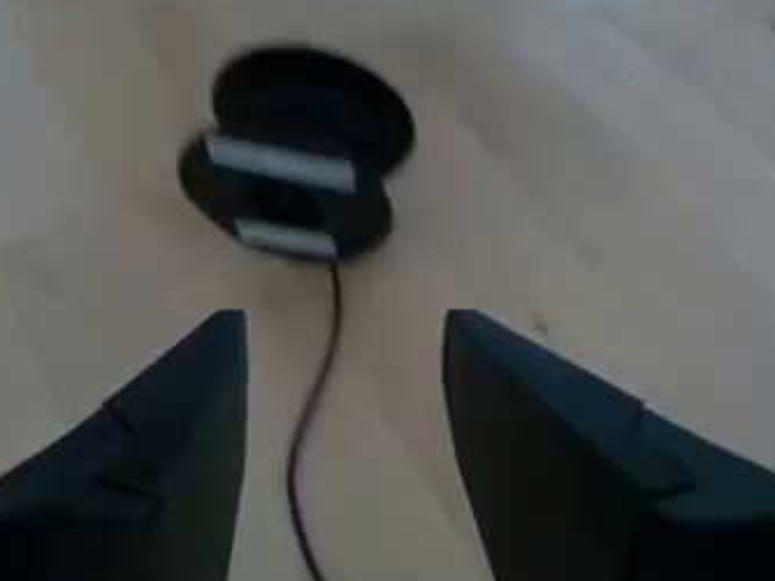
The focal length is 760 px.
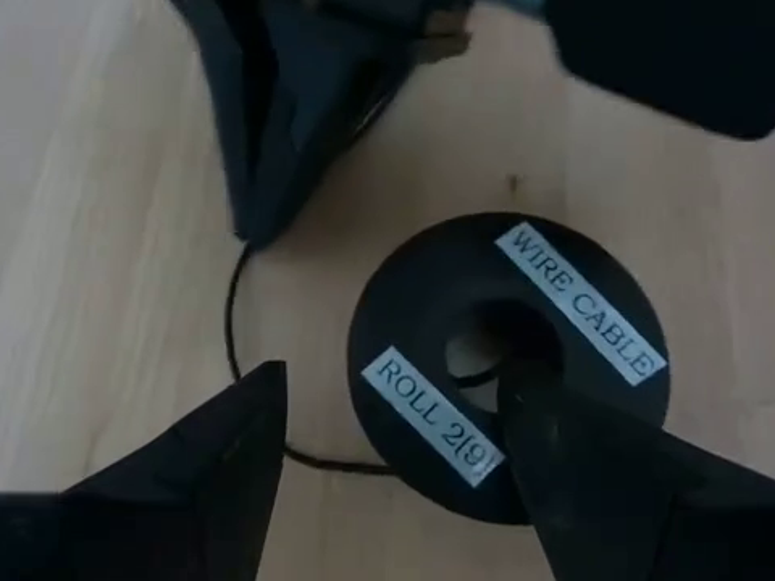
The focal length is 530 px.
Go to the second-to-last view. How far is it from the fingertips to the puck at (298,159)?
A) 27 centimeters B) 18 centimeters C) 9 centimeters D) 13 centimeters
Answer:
D
